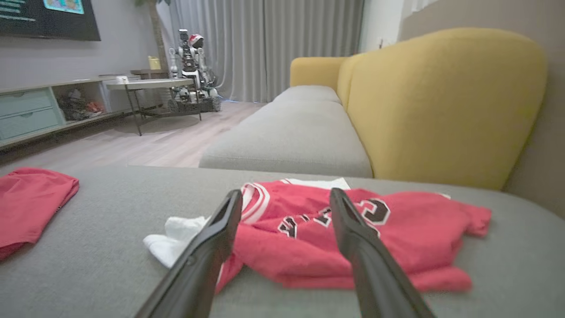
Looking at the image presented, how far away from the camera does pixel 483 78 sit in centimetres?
44.2

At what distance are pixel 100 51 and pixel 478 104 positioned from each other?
11.191 ft

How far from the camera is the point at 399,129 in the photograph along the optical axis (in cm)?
54.7

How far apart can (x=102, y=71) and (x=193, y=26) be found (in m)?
1.752

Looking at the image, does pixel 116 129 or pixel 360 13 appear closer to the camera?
pixel 116 129

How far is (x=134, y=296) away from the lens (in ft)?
0.734

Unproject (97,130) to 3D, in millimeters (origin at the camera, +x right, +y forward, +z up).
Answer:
(-1995, 2294, 508)

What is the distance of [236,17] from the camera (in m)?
3.352

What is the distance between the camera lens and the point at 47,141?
1.964 meters

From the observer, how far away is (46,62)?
1891 millimetres

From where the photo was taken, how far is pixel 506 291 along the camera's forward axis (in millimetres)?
222

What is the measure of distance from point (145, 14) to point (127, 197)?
379.0cm

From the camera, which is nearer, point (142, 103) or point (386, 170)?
point (386, 170)

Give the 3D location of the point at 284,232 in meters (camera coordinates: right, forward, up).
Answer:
(0.002, 0.249, -0.063)

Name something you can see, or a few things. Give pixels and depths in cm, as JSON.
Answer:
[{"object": "garment", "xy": [400, 236], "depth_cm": 25.7}]

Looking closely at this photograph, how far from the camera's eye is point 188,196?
0.387 metres

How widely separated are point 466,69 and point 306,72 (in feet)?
8.230

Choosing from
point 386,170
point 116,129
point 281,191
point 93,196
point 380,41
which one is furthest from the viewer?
point 116,129
